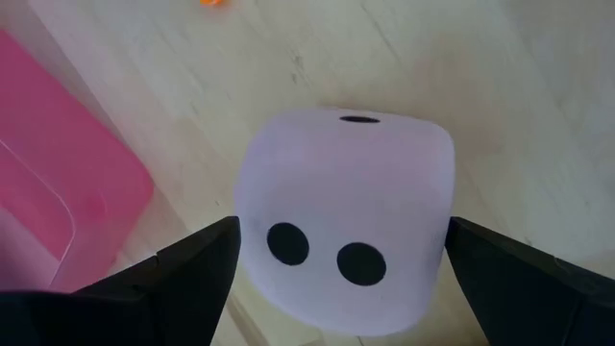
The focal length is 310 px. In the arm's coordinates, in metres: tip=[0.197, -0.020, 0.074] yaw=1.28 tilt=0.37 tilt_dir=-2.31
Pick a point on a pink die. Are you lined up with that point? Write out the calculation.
Pink die: at (344, 221)
Spot straight below the gripper: (345, 220)
Offset right in the image ~ 0.000 m
Offset up in the image ~ -0.001 m
Image right, in the arm's axes = (cos(yaw), sin(yaw)) = (cos(1.28), sin(1.28)) = (0.287, 0.958)
Image up, in the arm's axes = (-sin(yaw), cos(yaw)) = (-0.958, 0.287)
Move = offset right * image right + offset up * image up = 0.000 * (0.287, 0.958) + (-0.001) * (-0.958, 0.287) = (0.001, 0.000) m
Target = tip + move = (0.197, -0.020) + (0.001, 0.000) = (0.198, -0.020) m
Distance to move = sqrt(0.001**2 + 0.000**2) = 0.001 m
Lined up (within 0.02 m)? 0.001 < 0.02, so yes
